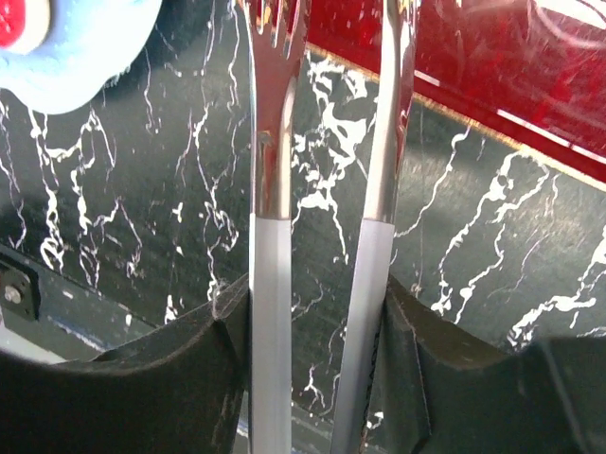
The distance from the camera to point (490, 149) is twenty-one centimetres.
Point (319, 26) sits twenty-two centimetres from the camera.
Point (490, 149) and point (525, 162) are two centimetres apart.
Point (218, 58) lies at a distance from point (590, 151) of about twenty-one centimetres.
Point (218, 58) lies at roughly twenty-five centimetres from the camera.
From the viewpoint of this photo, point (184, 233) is thirty-three centimetres away.
